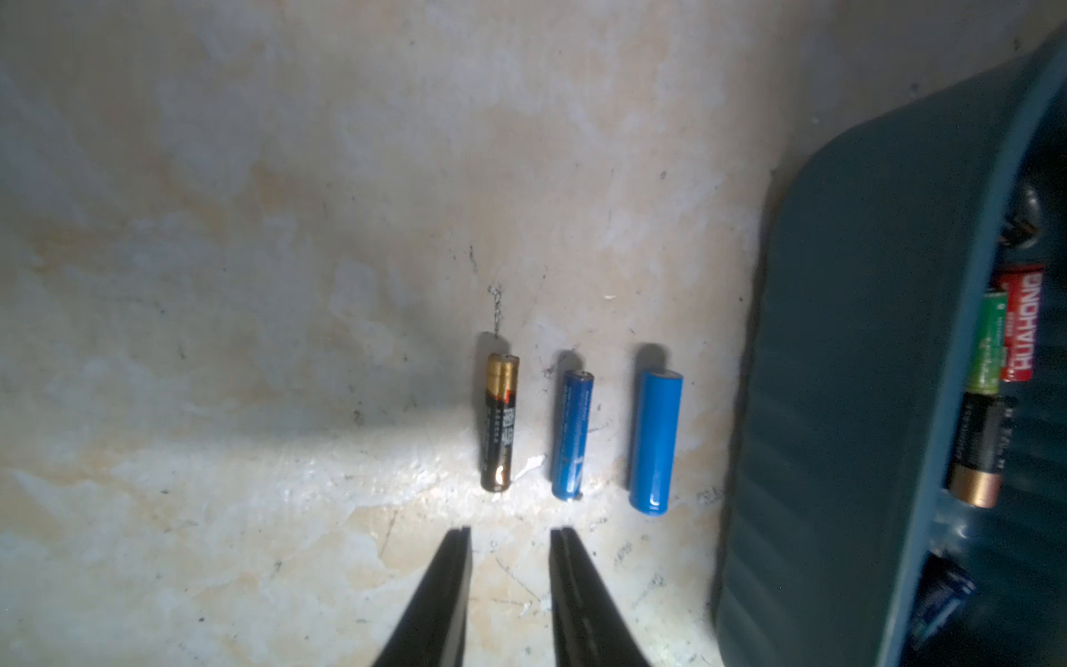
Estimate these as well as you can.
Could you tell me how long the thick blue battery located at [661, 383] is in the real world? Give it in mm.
49 millimetres
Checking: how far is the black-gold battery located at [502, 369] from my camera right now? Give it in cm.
11.8 centimetres
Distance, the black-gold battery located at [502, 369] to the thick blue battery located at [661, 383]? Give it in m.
0.055 metres
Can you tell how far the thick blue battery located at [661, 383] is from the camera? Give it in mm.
127 millimetres
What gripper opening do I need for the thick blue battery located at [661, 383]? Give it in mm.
14 millimetres
